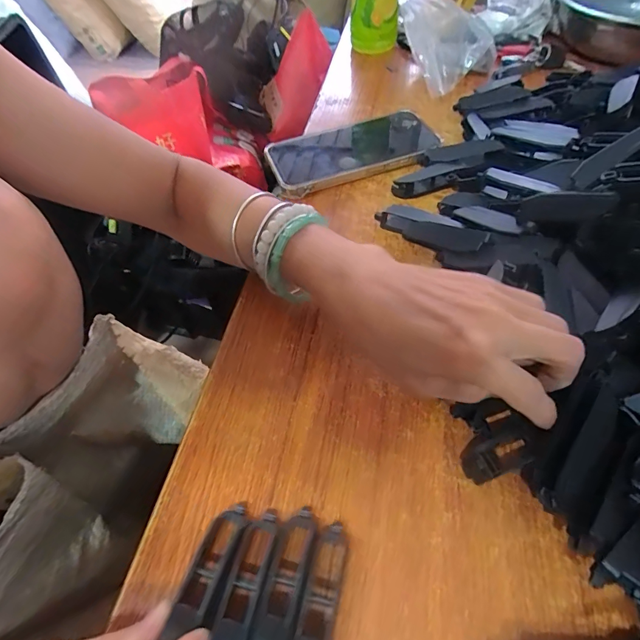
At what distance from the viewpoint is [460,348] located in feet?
0.614

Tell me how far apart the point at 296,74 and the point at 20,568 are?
2.949 ft

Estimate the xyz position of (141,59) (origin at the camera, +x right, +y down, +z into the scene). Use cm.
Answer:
(-91.6, -133.7, 205.2)

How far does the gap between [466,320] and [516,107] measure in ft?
1.058

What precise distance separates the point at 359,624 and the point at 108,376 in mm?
324

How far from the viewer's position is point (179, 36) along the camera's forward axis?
0.796 metres

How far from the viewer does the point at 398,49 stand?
54.0cm

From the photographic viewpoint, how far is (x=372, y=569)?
8.07 inches

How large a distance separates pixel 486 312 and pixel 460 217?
0.162 meters

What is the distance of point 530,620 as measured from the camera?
18.9 cm

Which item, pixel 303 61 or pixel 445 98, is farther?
pixel 303 61

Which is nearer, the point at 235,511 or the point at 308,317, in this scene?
the point at 235,511

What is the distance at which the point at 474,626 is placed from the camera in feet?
0.620

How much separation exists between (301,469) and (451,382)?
10.0 cm

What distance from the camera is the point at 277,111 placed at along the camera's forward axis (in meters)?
0.817

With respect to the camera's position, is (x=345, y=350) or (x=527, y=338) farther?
(x=345, y=350)

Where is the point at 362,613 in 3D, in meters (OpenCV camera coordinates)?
(0.020, 0.142, 0.194)

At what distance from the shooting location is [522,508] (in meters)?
0.217

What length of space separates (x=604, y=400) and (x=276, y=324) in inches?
8.04

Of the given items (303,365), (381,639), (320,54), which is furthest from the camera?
(320,54)

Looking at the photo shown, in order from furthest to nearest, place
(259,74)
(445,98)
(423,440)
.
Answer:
(259,74), (445,98), (423,440)

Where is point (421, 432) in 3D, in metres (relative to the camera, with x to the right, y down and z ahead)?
(0.062, 0.069, 0.244)

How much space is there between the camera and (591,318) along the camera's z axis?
23.7 centimetres
